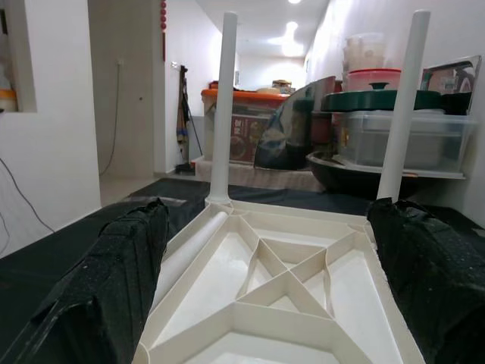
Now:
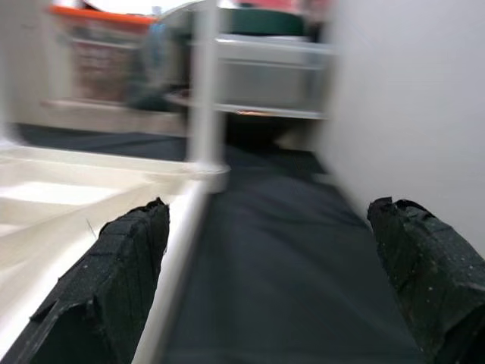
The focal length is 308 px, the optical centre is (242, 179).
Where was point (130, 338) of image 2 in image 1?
on the gripper
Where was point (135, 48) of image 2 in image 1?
[268, 119]
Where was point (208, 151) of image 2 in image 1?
hidden
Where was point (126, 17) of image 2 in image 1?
[264, 94]
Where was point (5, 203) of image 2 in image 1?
[286, 242]
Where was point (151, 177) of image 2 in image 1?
[355, 227]
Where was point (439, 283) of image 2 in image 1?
on the gripper
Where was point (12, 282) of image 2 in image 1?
[334, 297]
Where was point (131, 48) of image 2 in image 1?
[265, 119]
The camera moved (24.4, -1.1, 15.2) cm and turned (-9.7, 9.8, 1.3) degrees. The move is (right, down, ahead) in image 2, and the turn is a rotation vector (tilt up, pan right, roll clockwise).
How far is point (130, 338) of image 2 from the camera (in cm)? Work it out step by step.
Same point in image 1: it moves with the camera, so can't triangulate
Depth by eye: about 7.4 cm
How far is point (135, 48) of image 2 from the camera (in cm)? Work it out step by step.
Same point in image 1: (268, 119)
Lens distortion: small
With the camera's turn undone = (268, 119) rotated by (9.7, -9.8, -1.3) degrees = (213, 62)
Disparity in x = 213 - 135 = 78 px
Pixels from centre = 213 - 242 = -29 px
Depth = (focal length * move right - pixels from centre * move ahead) / disparity = (308 * 24.4 - (-29) * 15.2) / 78 = (7515.2 - (-440.8)) / 78 = 7956 / 78 = 102.0 cm
